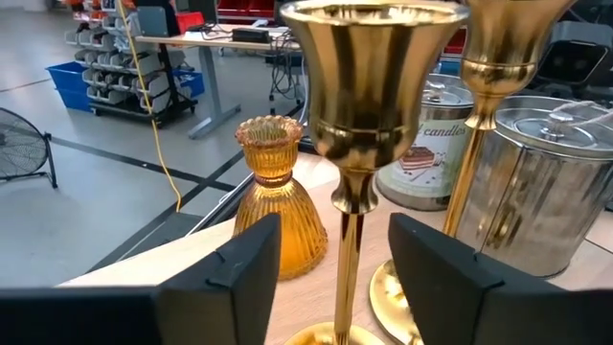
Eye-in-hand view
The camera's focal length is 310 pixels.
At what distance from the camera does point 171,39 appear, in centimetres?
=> It's 216.2 centimetres away.
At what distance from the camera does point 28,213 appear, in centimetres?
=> It's 181.6 centimetres away.
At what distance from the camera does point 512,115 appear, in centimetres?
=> It's 19.6 centimetres away.
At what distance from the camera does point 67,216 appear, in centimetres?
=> It's 180.0 centimetres away.
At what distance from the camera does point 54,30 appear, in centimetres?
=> It's 506.3 centimetres away.
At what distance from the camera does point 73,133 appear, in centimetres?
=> It's 266.9 centimetres away.
